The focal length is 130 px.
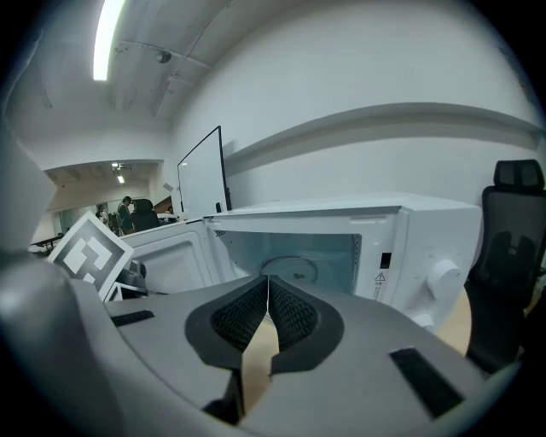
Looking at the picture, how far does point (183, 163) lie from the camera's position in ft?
4.887

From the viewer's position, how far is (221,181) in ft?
3.416

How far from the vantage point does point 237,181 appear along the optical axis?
1355 millimetres

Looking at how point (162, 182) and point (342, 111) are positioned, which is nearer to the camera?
point (342, 111)

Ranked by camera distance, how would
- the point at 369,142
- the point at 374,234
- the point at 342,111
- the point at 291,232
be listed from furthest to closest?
the point at 369,142
the point at 342,111
the point at 291,232
the point at 374,234

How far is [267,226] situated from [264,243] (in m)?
0.298

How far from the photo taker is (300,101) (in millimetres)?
677

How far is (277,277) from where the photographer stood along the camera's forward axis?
99 millimetres

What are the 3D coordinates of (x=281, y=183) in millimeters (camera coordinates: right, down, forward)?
(77, -264, 1058)

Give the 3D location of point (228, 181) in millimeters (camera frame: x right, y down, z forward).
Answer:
(-515, -402, 1448)

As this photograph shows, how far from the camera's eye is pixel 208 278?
26.4 cm

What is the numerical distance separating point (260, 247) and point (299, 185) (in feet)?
2.189

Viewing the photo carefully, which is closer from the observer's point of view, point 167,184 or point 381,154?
point 381,154

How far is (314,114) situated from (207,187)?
3.616ft

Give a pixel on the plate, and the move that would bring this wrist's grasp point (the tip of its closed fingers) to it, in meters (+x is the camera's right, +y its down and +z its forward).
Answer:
(288, 271), offset (0.059, 0.120, 0.266)

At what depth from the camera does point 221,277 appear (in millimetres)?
288

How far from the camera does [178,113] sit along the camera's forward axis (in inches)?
72.61

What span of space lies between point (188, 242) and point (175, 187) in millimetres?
2767
